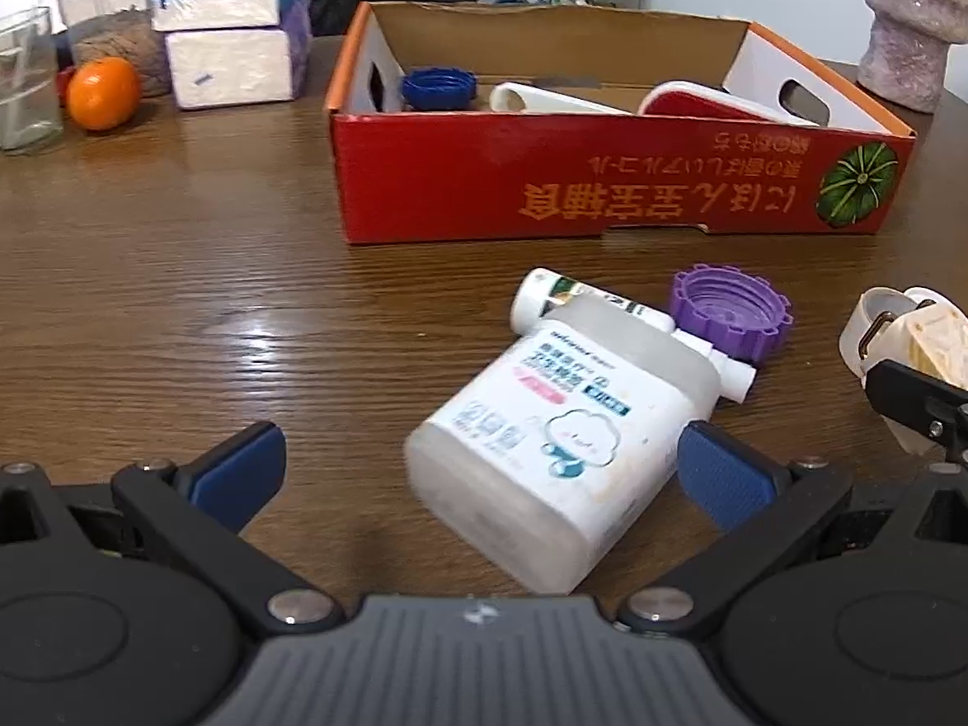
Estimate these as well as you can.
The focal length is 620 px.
What does the white bottle seen at (548, 455) measure lengthwise?
(1) 89 millimeters
(2) 173 millimeters
(1)

closer one? the white bottle seen at (548, 455) / the red cardboard box seen at (420, 176)
(1) the red cardboard box
(2) the white bottle
(2)

Determine the distance from the red cardboard box seen at (420, 176) to the white bottle seen at (548, 455).
(1) 159 millimeters
(2) 279 millimeters
(1)

